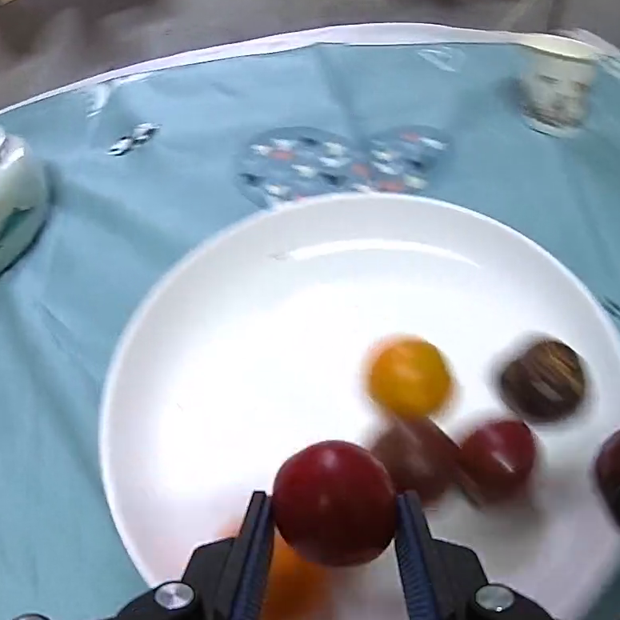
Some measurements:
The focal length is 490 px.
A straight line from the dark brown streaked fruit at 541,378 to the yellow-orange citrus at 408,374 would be 6.4 centimetres long.
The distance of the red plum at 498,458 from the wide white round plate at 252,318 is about 14.9 centimetres.
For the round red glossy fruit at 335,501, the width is 2.9 centimetres.
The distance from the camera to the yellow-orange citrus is 21.1 centimetres.
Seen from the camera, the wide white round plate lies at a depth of 26.5 centimetres.
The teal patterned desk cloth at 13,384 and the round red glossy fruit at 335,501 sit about 23.7 centimetres from each other.
